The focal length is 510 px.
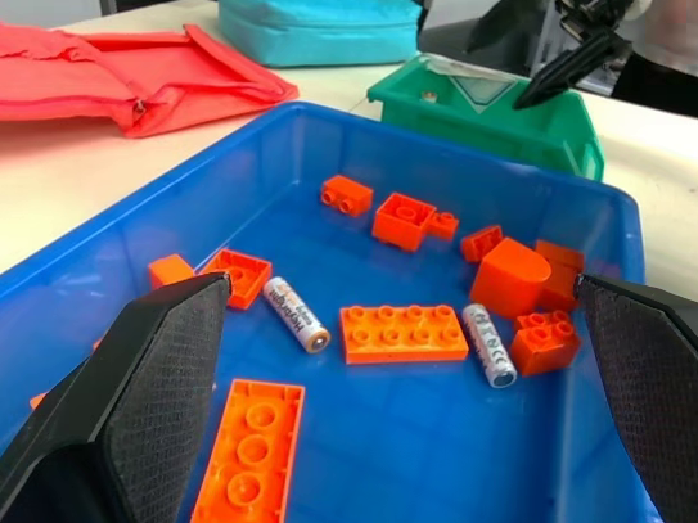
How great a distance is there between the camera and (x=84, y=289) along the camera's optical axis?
0.687 feet

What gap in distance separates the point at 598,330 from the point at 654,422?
0.02 metres

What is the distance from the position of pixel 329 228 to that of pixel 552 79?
0.645ft

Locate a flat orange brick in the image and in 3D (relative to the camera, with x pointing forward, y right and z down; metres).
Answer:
(404, 332), at (0.251, 0.027, 0.035)

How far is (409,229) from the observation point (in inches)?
12.09

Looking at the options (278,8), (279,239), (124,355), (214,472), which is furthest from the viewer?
(278,8)

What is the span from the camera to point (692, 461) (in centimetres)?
6.5

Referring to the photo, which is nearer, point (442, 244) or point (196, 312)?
point (196, 312)

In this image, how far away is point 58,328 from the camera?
0.20 metres

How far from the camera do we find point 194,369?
0.08m

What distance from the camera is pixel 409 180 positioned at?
0.34m

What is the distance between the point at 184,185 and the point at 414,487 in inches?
6.85

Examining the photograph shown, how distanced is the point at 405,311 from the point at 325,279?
0.174 feet

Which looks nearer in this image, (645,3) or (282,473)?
(282,473)

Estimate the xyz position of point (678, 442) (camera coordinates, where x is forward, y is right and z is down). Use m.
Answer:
(0.068, 0.045, 0.025)

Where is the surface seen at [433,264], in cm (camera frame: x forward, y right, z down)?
(31.1, 5.2, 0.2)

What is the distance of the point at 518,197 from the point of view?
1.045 ft

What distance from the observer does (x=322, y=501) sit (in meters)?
0.19
